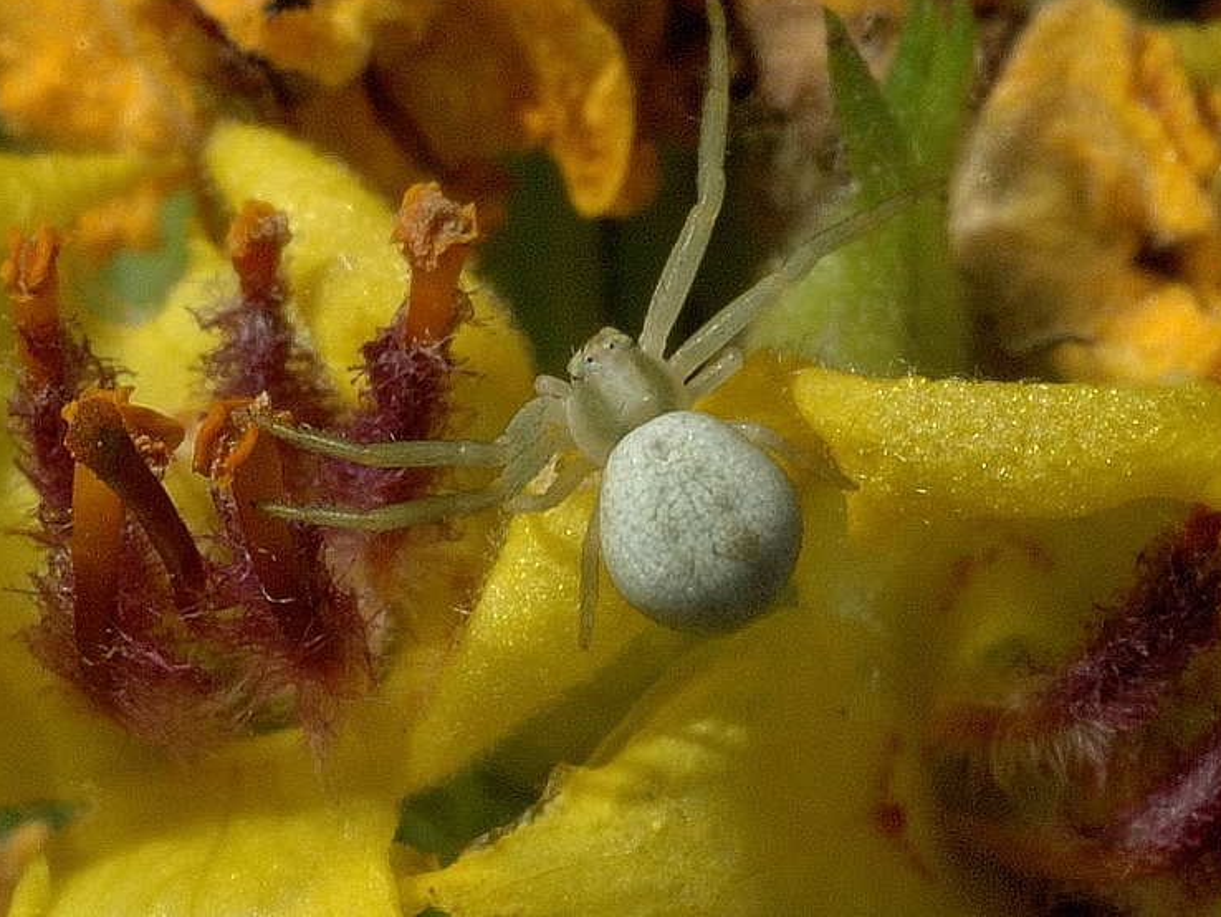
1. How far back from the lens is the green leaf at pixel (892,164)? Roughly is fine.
0.06 metres
